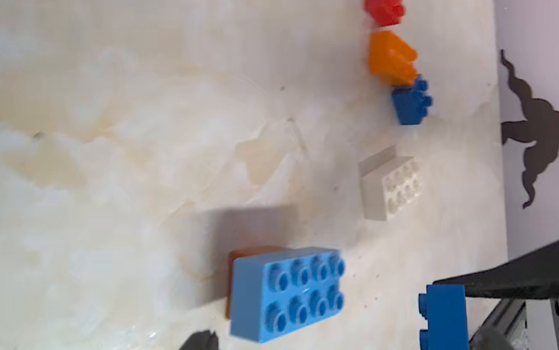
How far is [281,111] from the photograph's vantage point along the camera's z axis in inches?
10.80

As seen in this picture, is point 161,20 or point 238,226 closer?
point 161,20

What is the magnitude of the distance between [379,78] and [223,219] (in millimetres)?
190

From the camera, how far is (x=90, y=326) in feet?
0.64

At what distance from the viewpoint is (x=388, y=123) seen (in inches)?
15.17

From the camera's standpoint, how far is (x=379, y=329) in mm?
372

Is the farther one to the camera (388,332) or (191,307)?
(388,332)

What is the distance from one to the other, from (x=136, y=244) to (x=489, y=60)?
585 mm

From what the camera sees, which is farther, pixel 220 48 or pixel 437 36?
pixel 437 36

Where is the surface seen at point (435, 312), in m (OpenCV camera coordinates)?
(0.079, 0.062, 0.236)

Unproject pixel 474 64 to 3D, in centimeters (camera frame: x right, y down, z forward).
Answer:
(25.8, -13.6, 57.4)

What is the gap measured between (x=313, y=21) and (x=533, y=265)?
0.19 metres

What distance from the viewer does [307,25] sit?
29.4cm

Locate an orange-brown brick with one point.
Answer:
(231, 287)

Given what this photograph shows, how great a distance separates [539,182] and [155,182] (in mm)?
680

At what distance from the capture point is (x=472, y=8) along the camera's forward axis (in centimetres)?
57.2

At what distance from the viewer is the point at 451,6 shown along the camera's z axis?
50.8 centimetres

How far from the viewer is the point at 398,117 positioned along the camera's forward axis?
1.304ft
